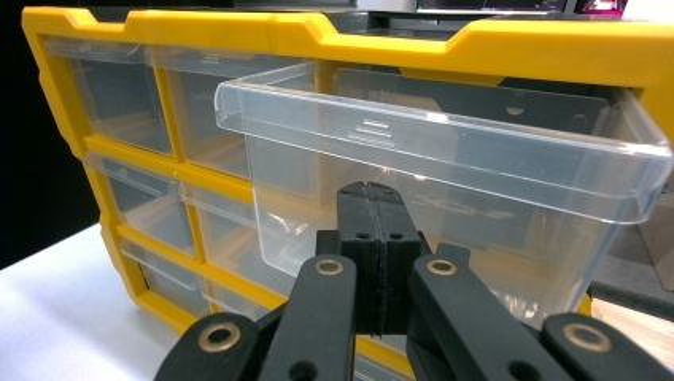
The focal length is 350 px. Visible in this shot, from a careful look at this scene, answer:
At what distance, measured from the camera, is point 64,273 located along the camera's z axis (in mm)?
455

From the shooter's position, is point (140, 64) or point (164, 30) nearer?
point (164, 30)

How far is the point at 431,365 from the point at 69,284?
519mm

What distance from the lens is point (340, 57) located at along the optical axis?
14.4 cm

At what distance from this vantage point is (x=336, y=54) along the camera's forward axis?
145 mm

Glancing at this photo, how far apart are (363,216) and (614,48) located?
9.0cm

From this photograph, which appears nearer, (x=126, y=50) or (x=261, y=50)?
(x=261, y=50)

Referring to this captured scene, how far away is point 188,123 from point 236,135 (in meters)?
0.04

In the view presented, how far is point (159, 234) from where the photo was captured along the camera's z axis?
316 mm

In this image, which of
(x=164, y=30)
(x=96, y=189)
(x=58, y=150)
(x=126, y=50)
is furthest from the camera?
(x=58, y=150)

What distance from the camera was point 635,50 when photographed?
0.10 m

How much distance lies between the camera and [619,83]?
104 mm

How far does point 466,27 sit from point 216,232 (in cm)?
22.3

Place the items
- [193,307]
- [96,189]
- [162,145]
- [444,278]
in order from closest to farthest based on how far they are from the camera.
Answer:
[444,278], [162,145], [96,189], [193,307]

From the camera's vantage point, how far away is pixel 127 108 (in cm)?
26.2

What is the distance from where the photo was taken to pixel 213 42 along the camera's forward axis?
179mm

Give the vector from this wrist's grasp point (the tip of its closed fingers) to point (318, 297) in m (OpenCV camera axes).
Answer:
(-0.012, 0.013, -0.049)

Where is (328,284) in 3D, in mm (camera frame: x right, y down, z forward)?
(-2, 19, 68)

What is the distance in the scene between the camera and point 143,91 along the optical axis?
0.24 meters

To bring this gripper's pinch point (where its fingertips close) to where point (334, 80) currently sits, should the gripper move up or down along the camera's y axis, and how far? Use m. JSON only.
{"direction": "up", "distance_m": 0.058}

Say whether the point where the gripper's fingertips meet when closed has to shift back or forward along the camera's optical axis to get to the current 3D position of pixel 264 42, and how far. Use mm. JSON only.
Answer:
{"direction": "forward", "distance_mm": 51}

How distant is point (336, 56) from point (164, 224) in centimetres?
23.5

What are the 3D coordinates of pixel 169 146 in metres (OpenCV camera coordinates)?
(-0.122, -0.032, 0.253)

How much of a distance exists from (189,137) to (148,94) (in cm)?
4.3

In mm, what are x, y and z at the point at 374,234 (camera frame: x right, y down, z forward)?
(9, 11, 85)

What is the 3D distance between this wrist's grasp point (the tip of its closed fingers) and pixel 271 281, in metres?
0.17
